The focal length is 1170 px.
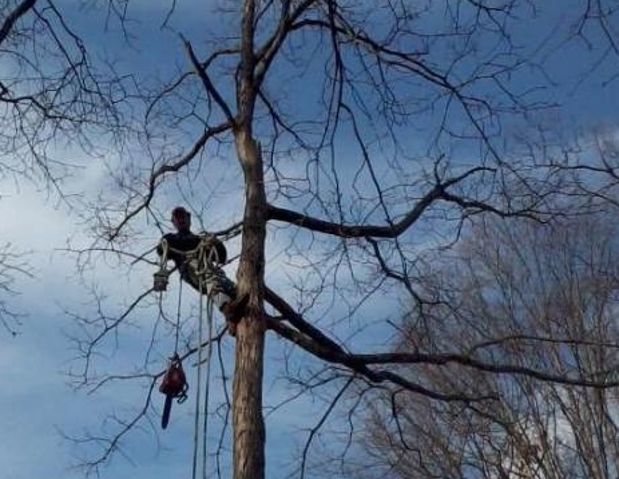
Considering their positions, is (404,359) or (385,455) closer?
(404,359)

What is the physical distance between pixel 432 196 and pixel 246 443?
1895mm

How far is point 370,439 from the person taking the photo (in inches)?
283

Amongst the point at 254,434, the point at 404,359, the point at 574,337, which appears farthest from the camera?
the point at 574,337

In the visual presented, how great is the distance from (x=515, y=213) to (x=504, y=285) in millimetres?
1642

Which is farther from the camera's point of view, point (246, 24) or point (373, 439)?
point (373, 439)

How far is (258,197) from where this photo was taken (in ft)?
16.6

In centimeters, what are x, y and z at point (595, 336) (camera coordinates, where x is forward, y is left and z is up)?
(711, -172, -58)

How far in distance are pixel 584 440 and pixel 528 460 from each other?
473 mm

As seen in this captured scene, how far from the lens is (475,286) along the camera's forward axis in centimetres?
743

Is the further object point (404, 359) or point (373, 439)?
point (373, 439)

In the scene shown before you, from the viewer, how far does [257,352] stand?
466cm

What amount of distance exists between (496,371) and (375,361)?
2.08 ft

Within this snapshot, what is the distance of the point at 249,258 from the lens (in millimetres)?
4879

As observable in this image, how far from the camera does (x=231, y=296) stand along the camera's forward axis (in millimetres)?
4794

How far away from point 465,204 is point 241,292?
1625 mm

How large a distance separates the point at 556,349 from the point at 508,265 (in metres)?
0.67

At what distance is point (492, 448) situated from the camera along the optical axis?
26.4 feet

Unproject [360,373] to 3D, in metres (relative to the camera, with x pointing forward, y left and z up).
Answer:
(5.61, -0.24, -0.64)

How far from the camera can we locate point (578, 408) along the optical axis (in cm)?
752

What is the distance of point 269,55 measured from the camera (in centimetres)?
552

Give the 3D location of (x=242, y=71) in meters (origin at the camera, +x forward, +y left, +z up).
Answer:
(5.52, 0.31, 0.78)

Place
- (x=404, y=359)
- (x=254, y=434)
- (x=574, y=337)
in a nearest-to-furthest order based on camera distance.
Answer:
(x=254, y=434) < (x=404, y=359) < (x=574, y=337)
